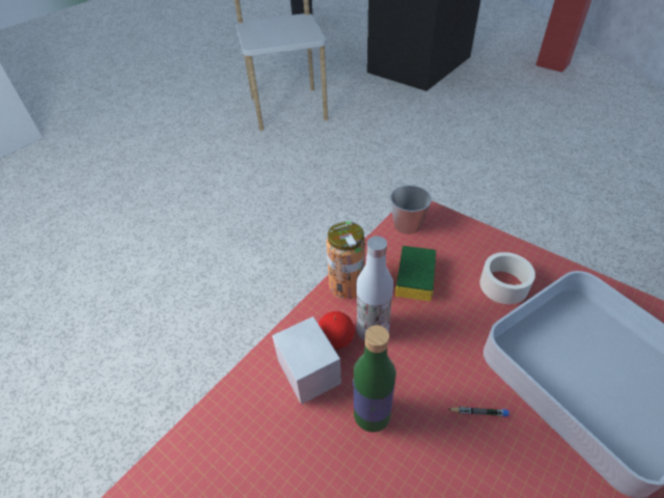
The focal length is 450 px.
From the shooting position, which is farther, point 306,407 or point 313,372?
point 306,407

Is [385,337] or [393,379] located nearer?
[385,337]

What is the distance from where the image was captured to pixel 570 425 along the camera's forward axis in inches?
26.47

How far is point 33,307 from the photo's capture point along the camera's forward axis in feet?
5.857

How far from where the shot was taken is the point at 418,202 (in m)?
1.029

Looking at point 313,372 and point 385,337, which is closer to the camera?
point 385,337

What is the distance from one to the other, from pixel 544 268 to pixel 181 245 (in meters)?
1.526

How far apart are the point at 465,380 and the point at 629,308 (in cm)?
32.8

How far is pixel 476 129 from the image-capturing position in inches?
100.41

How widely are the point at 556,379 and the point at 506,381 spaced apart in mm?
85

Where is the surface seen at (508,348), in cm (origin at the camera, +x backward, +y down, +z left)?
(-80.9, 17.7, -31.7)

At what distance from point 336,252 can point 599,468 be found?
1.692 feet

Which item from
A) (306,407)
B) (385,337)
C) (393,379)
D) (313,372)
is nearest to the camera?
(385,337)

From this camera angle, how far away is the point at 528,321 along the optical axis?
847 millimetres

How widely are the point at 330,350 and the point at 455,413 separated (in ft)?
0.750

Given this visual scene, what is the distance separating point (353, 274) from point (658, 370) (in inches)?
21.50

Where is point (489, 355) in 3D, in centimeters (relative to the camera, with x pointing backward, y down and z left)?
(-77.8, 18.3, -27.1)

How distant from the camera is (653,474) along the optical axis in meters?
0.656

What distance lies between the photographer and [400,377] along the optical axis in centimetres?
78.1

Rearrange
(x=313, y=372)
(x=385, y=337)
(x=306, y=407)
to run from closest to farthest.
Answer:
(x=385, y=337)
(x=313, y=372)
(x=306, y=407)

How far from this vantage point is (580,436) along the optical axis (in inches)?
26.08

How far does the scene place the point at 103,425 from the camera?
1445mm

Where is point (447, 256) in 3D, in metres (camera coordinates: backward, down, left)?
(-0.971, 0.017, -0.248)
